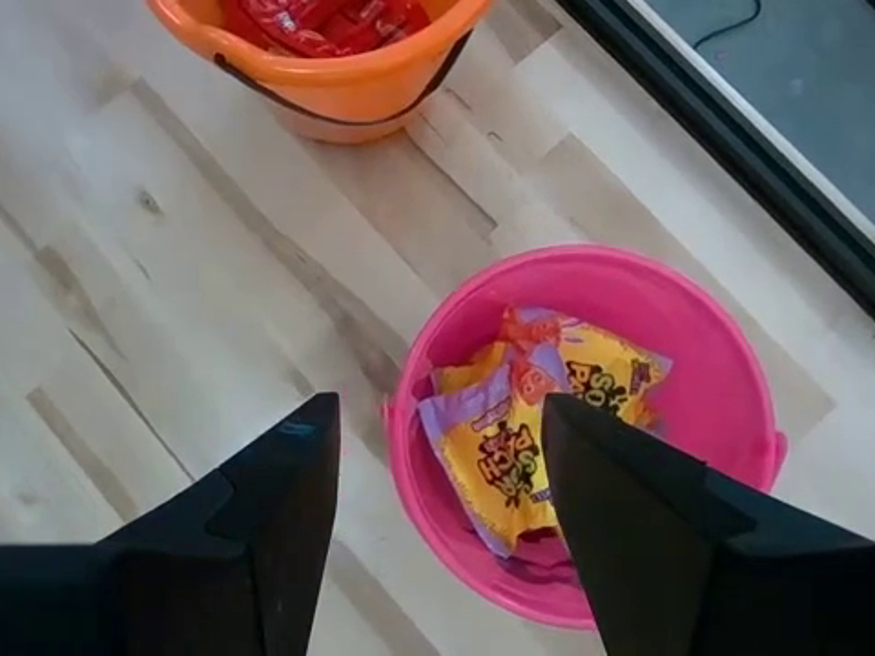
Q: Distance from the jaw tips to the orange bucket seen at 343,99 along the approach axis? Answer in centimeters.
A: 16.4 centimeters
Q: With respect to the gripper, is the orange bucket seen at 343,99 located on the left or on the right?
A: left
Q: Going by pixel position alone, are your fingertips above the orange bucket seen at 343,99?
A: no
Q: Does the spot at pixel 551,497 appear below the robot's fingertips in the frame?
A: yes
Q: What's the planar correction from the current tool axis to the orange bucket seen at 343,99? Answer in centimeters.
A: left 3.4 centimeters, up 5.6 centimeters
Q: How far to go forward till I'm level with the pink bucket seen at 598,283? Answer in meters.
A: 0.148 meters
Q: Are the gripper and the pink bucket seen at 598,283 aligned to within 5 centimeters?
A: no
